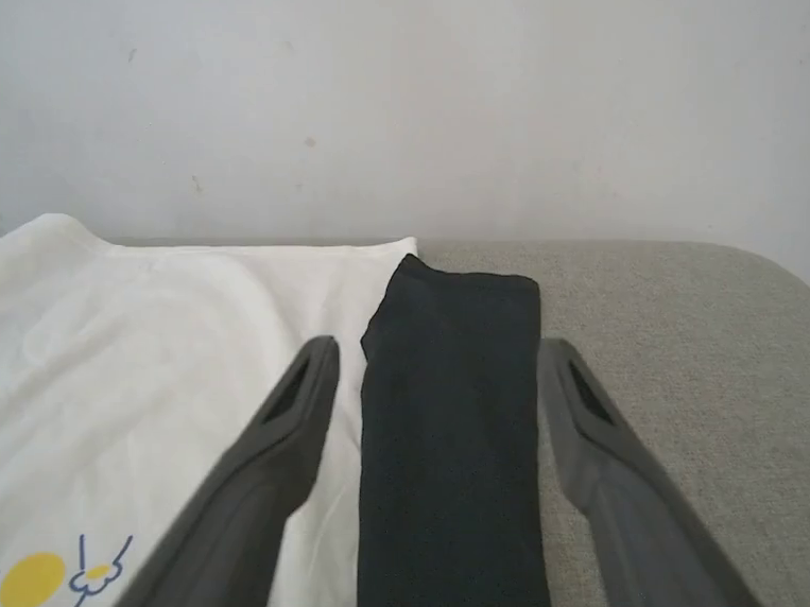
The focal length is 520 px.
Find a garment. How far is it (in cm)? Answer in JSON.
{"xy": [454, 602], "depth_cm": 18.8}
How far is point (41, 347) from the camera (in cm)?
29.4
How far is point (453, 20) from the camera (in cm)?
45.9
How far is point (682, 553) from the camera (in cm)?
6.2
